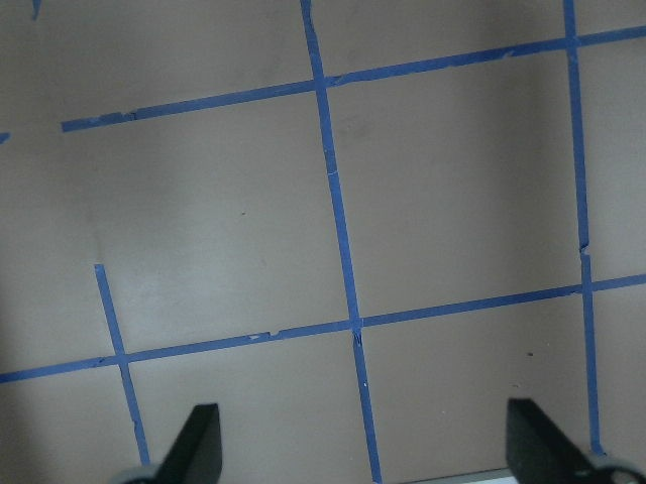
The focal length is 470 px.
### Report the depth value at the point at (186,180). (Unit: inches) Roughly is fine. Say it as you would aloud.
Eighteen inches

### From this vantage point, how far off is the point at (115,339) in inches? Roughly is fine. Say it as you would aloud.
Nineteen inches

### Tell me if the point at (570,159) is nearer to the camera than 25 inches. True or false?
True

### The point at (413,48) is how far from the camera in inches? Roughly is fine. Say it as you would aloud.
Seventeen inches

### Based on this photo, what's the distance between the point at (343,385) and the point at (605,25) in inches? Roughly is fine. Say it as you would aloud.
Seventeen inches

